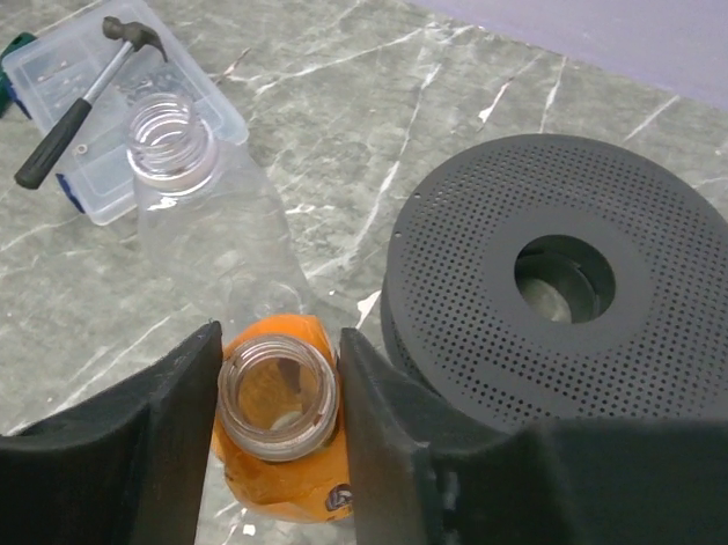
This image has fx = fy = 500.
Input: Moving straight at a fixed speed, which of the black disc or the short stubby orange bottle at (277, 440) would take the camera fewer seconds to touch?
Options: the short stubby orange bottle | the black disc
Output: the short stubby orange bottle
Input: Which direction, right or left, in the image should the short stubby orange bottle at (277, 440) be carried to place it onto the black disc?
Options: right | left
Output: right
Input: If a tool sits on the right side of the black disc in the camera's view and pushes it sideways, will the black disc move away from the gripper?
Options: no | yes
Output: no
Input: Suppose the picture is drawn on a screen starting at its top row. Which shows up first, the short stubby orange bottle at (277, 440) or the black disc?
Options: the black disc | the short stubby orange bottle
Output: the black disc
